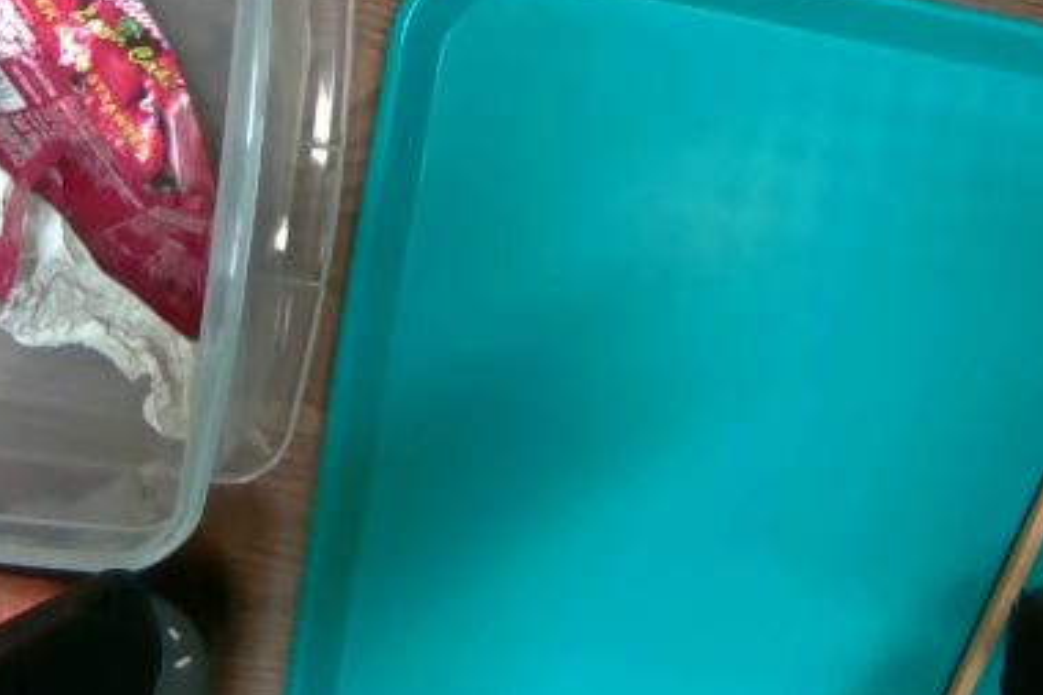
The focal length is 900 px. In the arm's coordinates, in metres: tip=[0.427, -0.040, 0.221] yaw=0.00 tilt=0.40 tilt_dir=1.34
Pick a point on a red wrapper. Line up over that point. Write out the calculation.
Red wrapper: at (37, 26)
Spot straight below the gripper: (522, 358)
Error right in the image ≈ -0.149 m
Error up in the image ≈ 0.106 m
Image right, in the arm's axes = (cos(yaw), sin(yaw)) = (cos(0.00), sin(0.00)) = (1.000, 0.000)
Image up, in the arm's axes = (-sin(yaw), cos(yaw)) = (0.000, 1.000)
Move = error right × image right + error up × image up = -0.149 × (1.000, 0.000) + 0.106 × (0.000, 1.000) = (-0.149, 0.106) m
New position = tip + move = (0.427, -0.040) + (-0.149, 0.106) = (0.278, 0.066) m
Distance to move = √((-0.149)² + 0.106²) = 0.183 m
Lined up before the move (within 0.02 m)? 0.183 ≥ 0.02, so no
